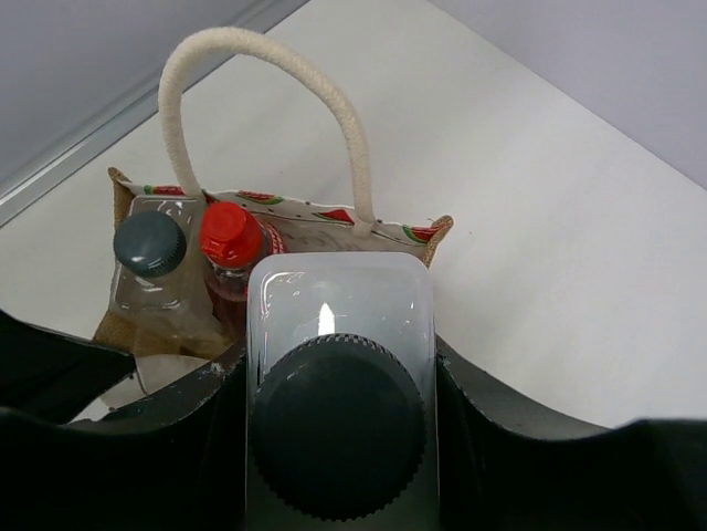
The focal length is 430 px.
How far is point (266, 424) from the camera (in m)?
0.081
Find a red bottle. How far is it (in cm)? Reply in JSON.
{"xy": [236, 240], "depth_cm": 20.8}
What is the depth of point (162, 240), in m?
0.230
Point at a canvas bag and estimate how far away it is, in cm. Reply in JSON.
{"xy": [310, 227], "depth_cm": 28.4}
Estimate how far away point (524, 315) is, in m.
0.393
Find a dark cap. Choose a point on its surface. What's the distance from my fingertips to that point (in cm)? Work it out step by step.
Where the fingertips would meet: at (342, 328), depth ≈ 14.9 cm
Dark cap: at (148, 240), depth ≈ 22.8 cm
Ahead = object depth − fingertip depth = 22.8 − 14.9 = 7.9 cm
Right of the fingertips ≈ -10.5 cm
Down from the fingertips ≈ -3.5 cm
Distance = √(ahead² + right² + down²) = √(7.9² + (-10.5)² + (-3.5)²) = 13.6 cm
